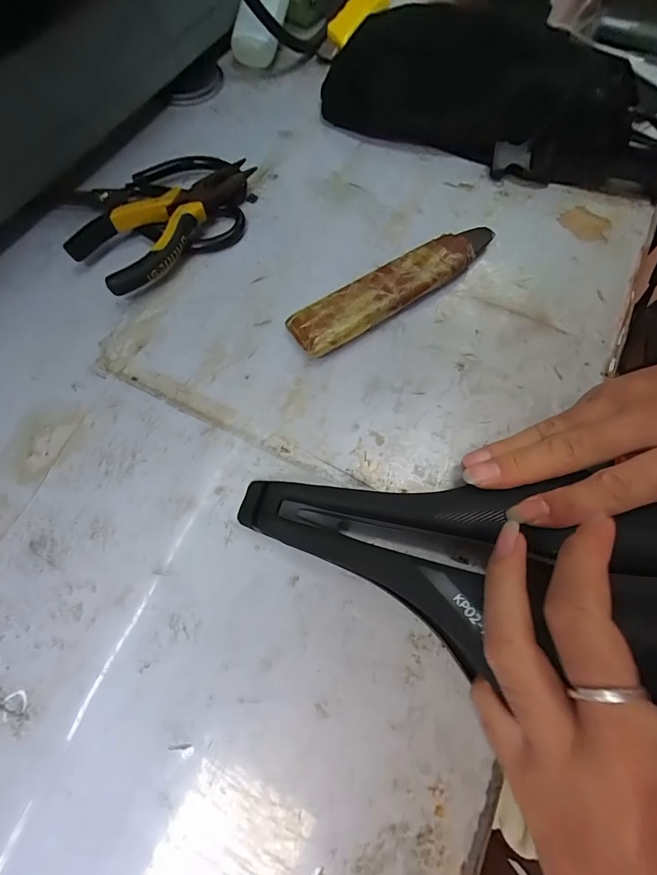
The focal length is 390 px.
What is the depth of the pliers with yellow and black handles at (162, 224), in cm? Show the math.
Edges: (108, 276), (254, 172)
Actual size ≈ 14.6 cm
Size in pixels = √((254 − 108)² + (276 − 172)²) = 179 px
Distance from the camera = focal length × actual size ÷ size in pixels = 390 × 14.6 ÷ 179 = 31.8 cm
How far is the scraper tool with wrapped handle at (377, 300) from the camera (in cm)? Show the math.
Edges: (296, 342), (494, 234)
Actual size ≈ 17.4 cm
Size in pixels = √((494 − 296)² + (342 − 234)²) = 226 px
Distance from the camera = focal length × actual size ÷ size in pixels = 390 × 17.4 ÷ 226 = 30.0 cm
